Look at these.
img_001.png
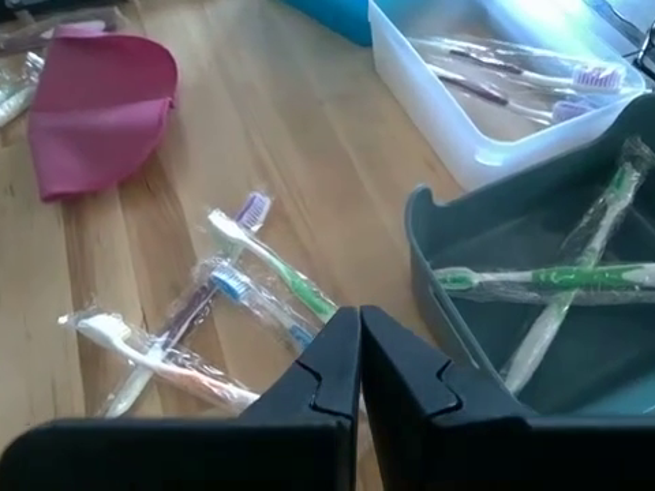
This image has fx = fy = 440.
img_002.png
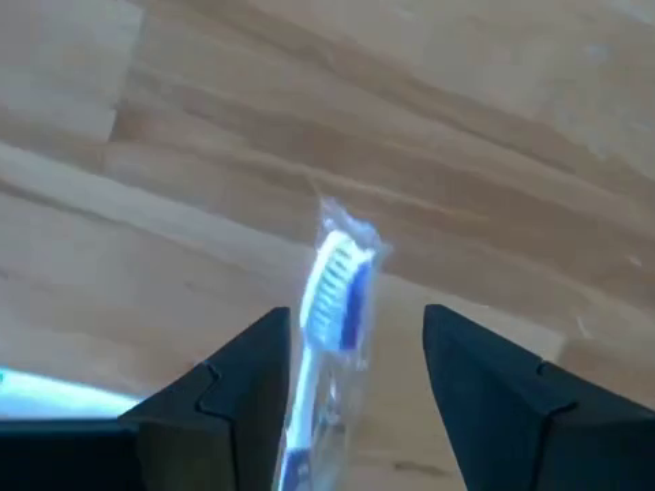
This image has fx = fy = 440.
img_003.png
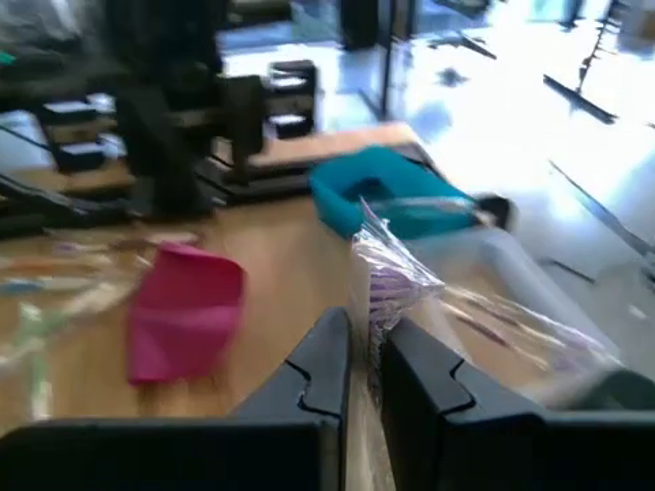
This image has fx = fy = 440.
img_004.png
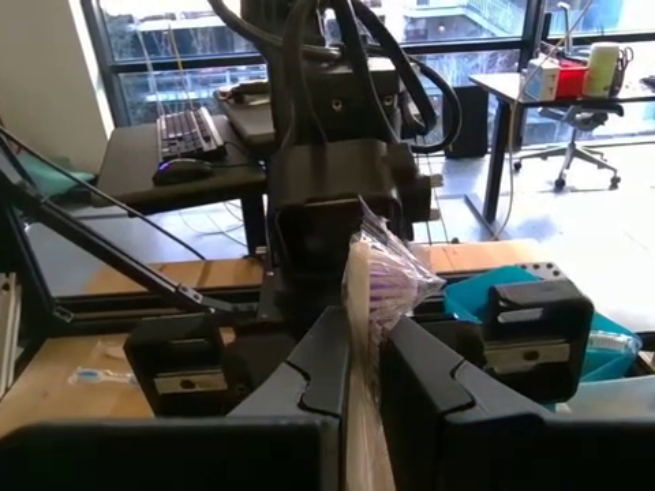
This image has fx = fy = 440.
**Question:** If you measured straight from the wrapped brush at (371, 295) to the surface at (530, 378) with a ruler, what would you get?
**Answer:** Best guess: 12 cm.

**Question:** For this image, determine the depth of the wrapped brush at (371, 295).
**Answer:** It's 10 cm away.

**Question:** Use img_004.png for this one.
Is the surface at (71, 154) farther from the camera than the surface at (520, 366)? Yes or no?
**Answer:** yes

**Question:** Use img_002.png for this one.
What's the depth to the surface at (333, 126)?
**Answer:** 12 cm, roughly.

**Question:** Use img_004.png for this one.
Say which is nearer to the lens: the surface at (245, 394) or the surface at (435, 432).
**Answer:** The surface at (435, 432) is closer.

